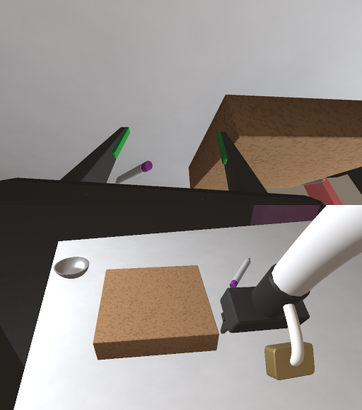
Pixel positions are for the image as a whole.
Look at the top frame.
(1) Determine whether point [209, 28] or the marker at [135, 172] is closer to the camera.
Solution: Point [209, 28], by the look of it.
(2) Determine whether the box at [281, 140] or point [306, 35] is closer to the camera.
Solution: Point [306, 35], by the look of it.
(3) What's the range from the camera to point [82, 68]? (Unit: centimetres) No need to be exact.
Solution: 11 centimetres from the camera.
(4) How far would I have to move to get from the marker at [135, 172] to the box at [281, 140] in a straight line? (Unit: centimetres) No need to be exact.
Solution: Looks like 25 centimetres.
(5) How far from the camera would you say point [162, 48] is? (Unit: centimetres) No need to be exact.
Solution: 10 centimetres, roughly.
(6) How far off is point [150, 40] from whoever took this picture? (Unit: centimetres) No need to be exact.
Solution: Somewhere near 10 centimetres.
